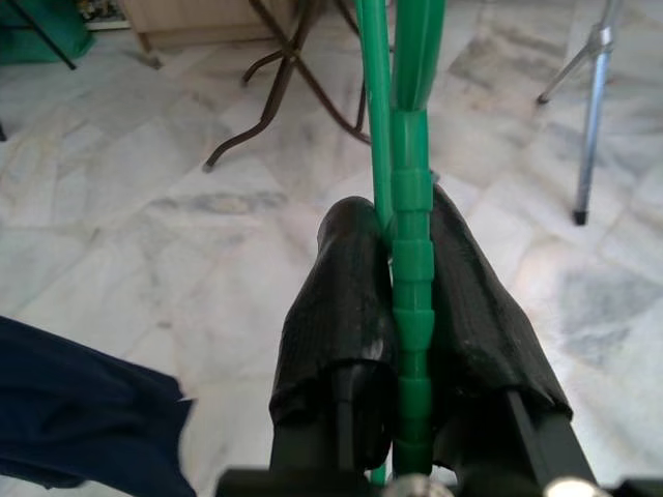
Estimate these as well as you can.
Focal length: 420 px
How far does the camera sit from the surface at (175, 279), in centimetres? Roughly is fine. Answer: approx. 93 centimetres
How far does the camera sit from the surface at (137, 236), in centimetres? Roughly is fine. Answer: approx. 102 centimetres
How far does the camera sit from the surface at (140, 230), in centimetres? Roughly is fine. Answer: approx. 103 centimetres
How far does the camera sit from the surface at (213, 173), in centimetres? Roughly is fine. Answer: approx. 113 centimetres
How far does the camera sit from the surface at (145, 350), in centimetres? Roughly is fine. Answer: approx. 84 centimetres
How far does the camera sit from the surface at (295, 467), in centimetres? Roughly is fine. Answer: approx. 6 centimetres
